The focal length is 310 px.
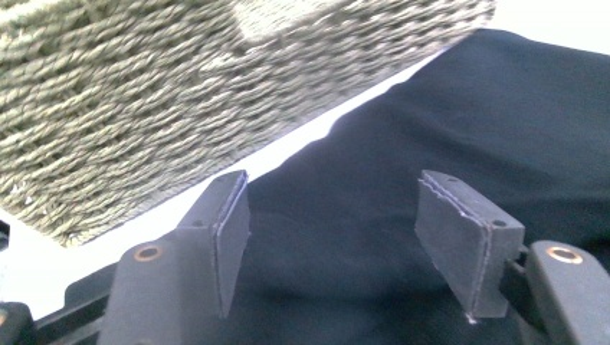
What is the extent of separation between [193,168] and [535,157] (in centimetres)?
19.4

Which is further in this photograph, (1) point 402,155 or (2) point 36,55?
(1) point 402,155

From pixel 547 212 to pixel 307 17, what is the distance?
0.517 ft

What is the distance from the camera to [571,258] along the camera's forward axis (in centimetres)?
6.4

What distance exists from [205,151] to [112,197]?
58 millimetres

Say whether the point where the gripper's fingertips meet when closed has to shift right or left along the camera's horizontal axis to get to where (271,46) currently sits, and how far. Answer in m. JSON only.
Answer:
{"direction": "left", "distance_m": 0.028}

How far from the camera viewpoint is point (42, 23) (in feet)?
0.409

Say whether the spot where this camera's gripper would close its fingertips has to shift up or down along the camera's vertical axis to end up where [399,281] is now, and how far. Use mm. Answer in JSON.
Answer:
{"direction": "down", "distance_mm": 38}

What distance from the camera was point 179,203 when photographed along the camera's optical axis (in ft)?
0.660

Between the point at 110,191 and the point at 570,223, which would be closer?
the point at 570,223

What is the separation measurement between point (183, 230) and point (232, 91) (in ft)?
0.433

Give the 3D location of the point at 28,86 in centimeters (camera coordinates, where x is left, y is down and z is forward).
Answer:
(11.8, -3.6, 13.3)

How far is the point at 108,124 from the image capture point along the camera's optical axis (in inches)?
6.21

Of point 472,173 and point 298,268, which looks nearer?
point 298,268

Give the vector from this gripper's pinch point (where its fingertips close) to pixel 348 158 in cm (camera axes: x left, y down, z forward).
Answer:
(-1.7, -1.4, 7.0)

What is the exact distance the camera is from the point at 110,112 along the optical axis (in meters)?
0.155

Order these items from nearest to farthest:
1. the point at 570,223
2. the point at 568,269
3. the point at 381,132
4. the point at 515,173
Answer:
1. the point at 568,269
2. the point at 570,223
3. the point at 515,173
4. the point at 381,132

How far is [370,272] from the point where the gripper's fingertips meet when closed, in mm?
44

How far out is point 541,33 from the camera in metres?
0.256

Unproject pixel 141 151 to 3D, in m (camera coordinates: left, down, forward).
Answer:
(0.091, -0.011, 0.175)

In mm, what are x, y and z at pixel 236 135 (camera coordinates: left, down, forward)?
(44, -23, 203)

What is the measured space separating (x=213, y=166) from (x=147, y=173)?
40mm

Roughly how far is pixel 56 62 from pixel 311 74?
13.5 centimetres

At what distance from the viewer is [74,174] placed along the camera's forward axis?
0.162 metres

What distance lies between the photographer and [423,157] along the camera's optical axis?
17.7cm

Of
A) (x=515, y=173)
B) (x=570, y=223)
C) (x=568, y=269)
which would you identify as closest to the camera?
(x=568, y=269)

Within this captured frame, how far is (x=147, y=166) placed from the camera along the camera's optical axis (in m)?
0.181
